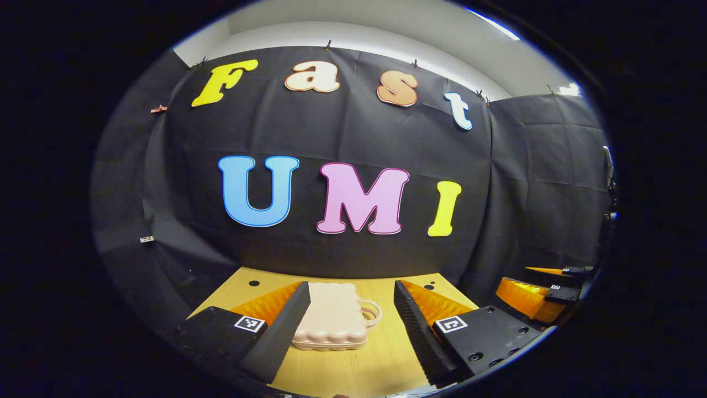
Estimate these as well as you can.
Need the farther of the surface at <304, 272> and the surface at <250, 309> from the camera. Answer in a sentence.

The surface at <304, 272>, it's more distant.

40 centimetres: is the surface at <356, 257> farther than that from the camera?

yes

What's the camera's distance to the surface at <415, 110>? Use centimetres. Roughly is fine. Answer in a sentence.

The depth is 68 centimetres.

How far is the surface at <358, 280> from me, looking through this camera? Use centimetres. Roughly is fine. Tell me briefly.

82 centimetres, roughly.

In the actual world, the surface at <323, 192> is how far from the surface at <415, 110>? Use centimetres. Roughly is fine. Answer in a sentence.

I'd say 60 centimetres.

